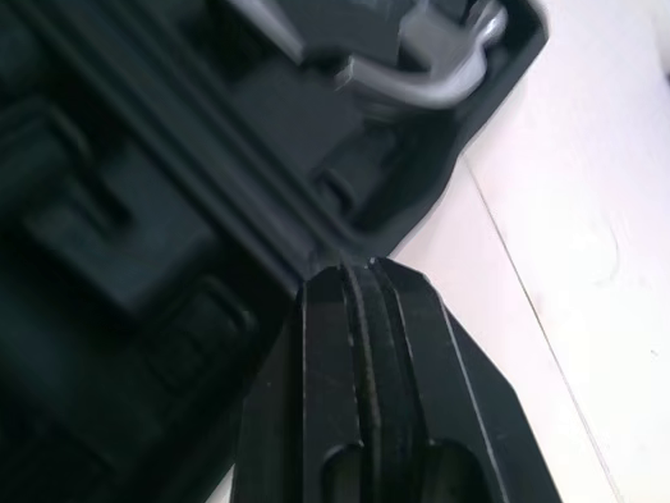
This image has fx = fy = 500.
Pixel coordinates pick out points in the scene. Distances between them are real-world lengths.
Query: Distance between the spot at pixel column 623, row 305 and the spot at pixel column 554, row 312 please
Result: About 0.057 m
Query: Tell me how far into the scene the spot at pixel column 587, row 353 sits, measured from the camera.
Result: About 0.212 m
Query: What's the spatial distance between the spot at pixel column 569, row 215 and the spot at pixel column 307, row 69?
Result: About 0.156 m
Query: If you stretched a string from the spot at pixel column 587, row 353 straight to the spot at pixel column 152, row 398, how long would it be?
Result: About 0.179 m
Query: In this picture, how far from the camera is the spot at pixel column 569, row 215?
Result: About 0.238 m
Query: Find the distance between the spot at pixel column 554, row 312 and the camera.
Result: About 0.208 m
